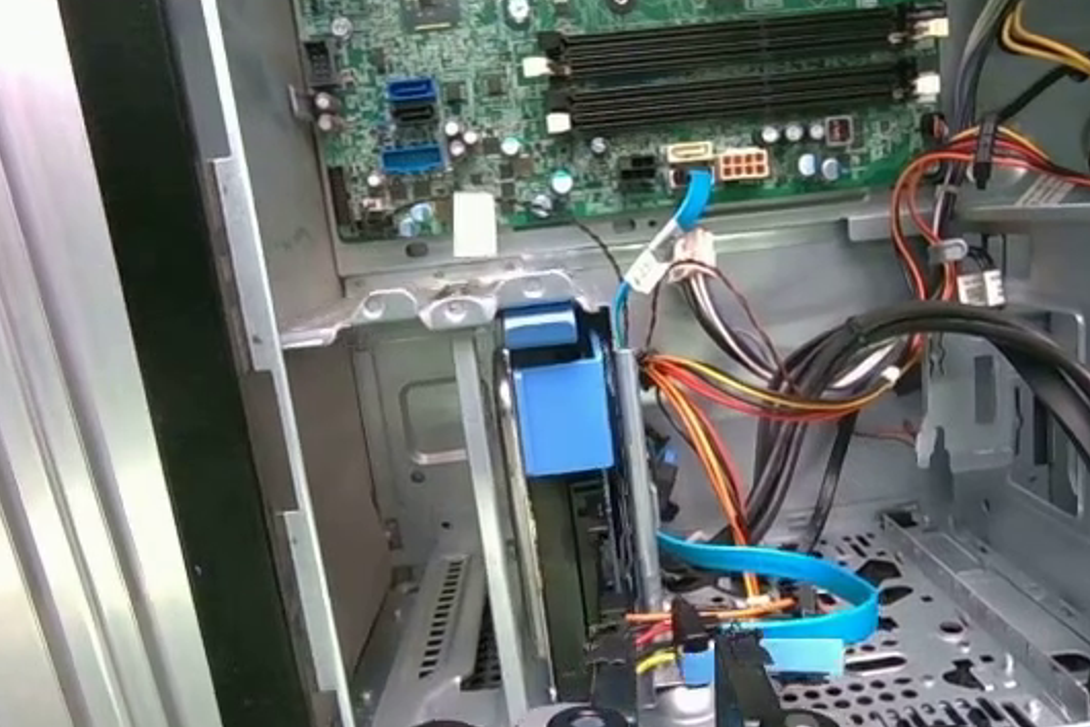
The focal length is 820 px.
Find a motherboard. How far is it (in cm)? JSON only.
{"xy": [549, 44], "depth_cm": 29.1}
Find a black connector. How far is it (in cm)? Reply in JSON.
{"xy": [682, 625], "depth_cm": 19.1}
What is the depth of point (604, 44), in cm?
30.8
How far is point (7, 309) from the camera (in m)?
0.33
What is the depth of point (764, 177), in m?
0.33
